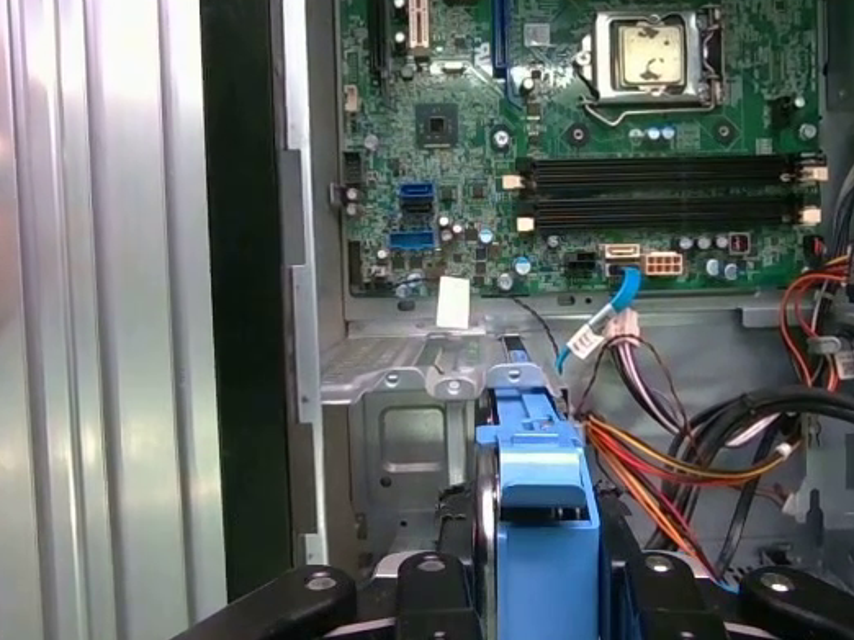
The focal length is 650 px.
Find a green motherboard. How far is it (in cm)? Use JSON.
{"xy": [579, 87], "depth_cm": 33.2}
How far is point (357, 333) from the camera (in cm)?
34.2
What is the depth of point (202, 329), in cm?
35.1
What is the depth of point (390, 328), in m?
0.34
